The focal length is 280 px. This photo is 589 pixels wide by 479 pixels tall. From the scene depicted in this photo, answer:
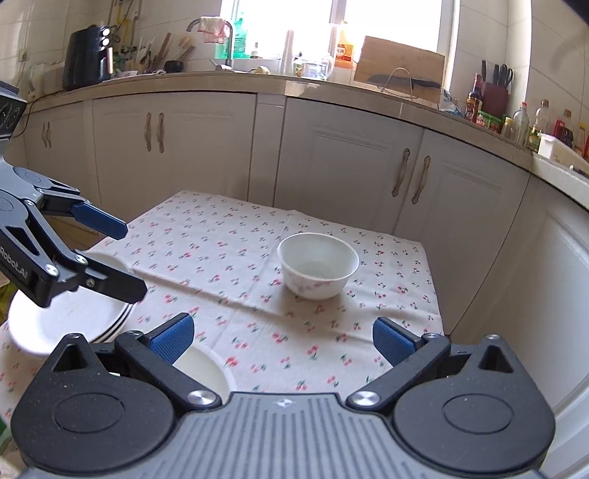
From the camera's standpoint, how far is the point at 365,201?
791mm

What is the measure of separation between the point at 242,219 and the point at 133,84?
2.272 ft

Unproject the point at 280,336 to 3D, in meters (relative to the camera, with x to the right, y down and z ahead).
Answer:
(-0.016, 0.111, 0.305)

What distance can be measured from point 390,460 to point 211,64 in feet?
4.85

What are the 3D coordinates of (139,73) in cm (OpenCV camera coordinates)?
(-79.8, -88.9, 110.0)

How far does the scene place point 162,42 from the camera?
1.07m

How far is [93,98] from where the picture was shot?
0.79m

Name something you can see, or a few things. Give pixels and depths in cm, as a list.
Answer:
- cutting board (399, 75): 90.7 cm

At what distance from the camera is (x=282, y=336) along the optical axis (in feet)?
1.01

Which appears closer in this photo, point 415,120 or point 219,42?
point 415,120

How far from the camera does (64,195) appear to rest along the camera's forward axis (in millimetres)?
161

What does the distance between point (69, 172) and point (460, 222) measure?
1.68 m

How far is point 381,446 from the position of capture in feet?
0.12

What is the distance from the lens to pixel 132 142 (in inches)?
34.43

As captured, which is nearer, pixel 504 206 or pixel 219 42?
pixel 504 206

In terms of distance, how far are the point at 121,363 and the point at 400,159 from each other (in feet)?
2.52

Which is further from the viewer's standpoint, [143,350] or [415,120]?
[415,120]

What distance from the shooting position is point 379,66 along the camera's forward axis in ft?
3.03
